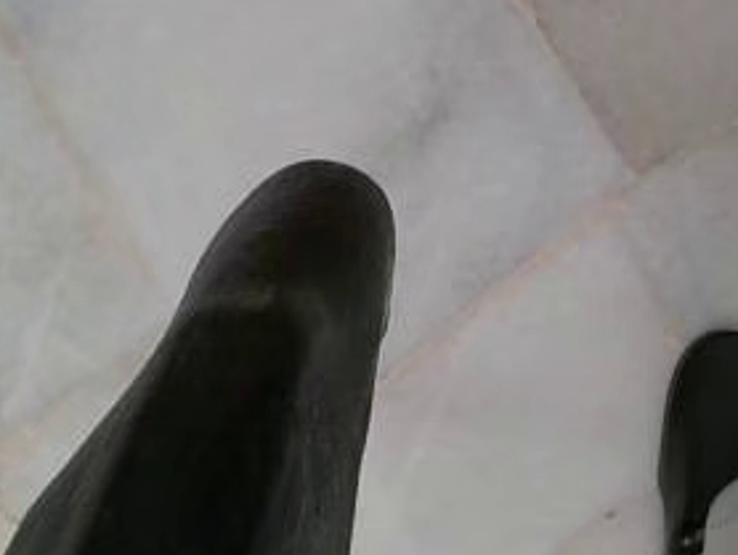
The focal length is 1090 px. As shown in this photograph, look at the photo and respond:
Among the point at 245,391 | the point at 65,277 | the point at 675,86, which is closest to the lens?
the point at 245,391

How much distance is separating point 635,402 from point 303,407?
1.892 feet

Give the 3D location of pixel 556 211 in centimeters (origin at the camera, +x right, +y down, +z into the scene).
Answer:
(11.1, -3.9, 63.5)

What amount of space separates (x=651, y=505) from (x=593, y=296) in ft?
0.411

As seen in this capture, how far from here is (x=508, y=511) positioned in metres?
0.639

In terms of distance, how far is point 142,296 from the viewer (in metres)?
0.694

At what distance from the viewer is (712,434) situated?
0.572 metres

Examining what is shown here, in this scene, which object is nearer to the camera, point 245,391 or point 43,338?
point 245,391

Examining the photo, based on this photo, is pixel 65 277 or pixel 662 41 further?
pixel 65 277

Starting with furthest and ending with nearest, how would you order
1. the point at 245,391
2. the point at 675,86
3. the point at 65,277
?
the point at 65,277 → the point at 675,86 → the point at 245,391

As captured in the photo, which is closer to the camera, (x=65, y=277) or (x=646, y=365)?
(x=646, y=365)

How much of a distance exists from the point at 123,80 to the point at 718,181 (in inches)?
14.72

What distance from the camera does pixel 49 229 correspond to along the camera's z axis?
710 mm

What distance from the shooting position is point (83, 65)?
708mm

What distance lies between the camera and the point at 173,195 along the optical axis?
69.1 centimetres

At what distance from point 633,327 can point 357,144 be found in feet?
0.657

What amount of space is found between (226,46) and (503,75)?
0.174 metres

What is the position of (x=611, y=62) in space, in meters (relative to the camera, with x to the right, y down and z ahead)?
(0.145, -0.129, 0.629)

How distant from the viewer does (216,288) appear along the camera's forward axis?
0.082 m

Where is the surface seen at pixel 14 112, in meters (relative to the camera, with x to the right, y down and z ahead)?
(-0.221, -0.106, 0.718)

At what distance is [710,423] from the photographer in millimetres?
576

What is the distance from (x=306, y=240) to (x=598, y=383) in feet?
1.835

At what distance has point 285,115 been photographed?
2.215ft
